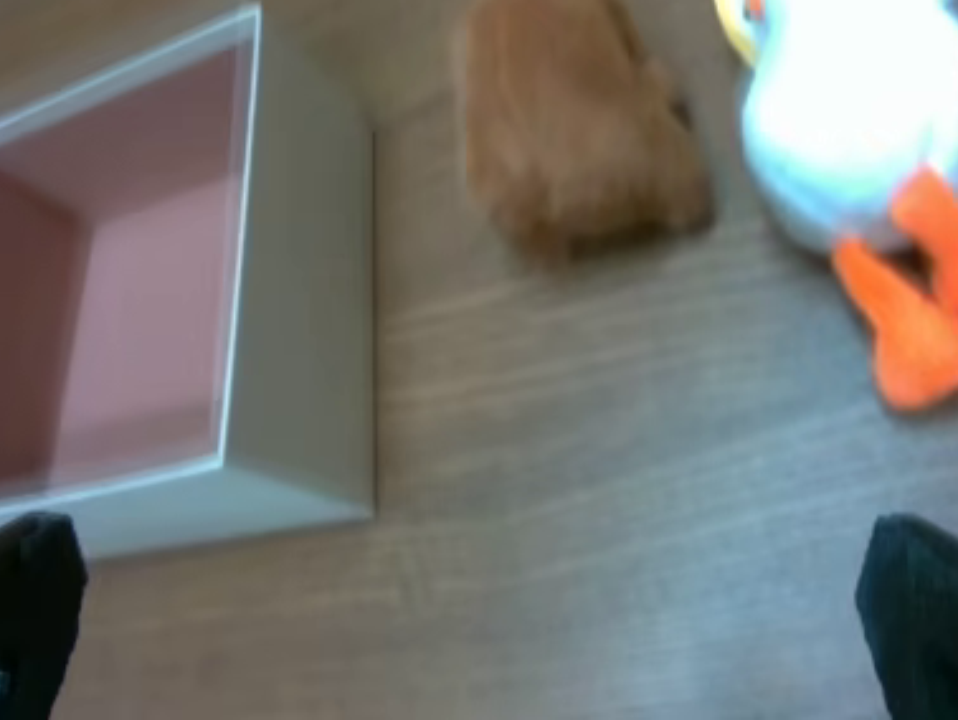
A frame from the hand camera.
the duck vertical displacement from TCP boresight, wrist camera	Up: 1 cm.
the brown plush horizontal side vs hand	Right.
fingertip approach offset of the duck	15 cm.
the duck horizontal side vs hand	Right.
